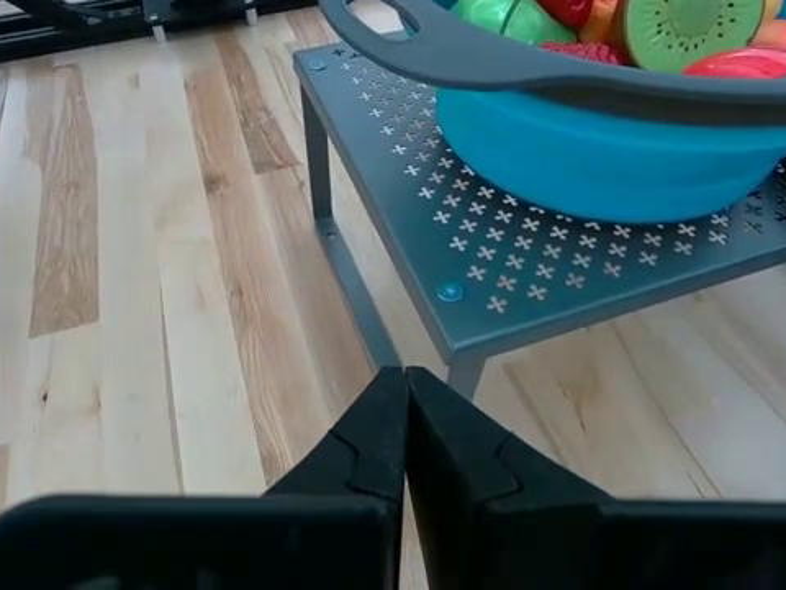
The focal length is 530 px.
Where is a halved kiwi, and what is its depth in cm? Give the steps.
Position in the image: (678, 31)
Endpoints: (624, 36), (752, 36)
Apparent size = 752 − 624 = 128 px
True size ≈ 4.5 cm
Distance = focal length × true size / apparent size = 530 × 4.5 / 128 = 18.6 cm
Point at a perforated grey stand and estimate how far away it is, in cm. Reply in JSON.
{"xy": [519, 272], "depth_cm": 20.0}
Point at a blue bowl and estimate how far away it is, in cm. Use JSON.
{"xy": [606, 166], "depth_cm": 16.8}
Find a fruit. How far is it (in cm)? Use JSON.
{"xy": [755, 63], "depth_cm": 16.5}
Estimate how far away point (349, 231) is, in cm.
40.9
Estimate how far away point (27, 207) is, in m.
0.437
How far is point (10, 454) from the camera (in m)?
0.305
